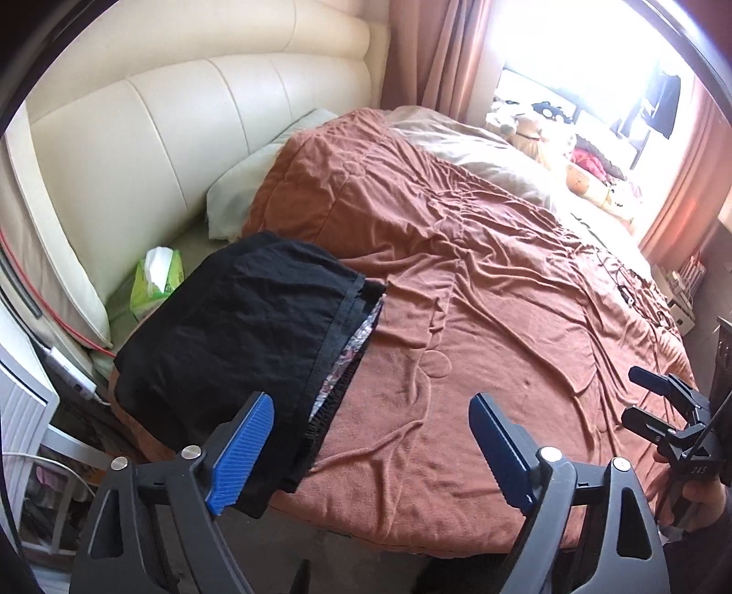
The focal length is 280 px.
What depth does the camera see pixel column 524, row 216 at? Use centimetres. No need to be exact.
approximately 80 cm
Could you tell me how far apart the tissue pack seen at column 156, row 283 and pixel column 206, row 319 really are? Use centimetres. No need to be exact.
approximately 17 cm
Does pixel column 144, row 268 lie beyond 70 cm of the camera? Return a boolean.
false
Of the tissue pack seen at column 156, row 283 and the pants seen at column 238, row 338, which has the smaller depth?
the pants
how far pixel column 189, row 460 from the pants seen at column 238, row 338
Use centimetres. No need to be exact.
approximately 18 cm
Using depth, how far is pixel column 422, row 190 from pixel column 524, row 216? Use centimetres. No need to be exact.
approximately 39 cm
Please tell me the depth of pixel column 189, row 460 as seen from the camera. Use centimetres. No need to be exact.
approximately 7 cm
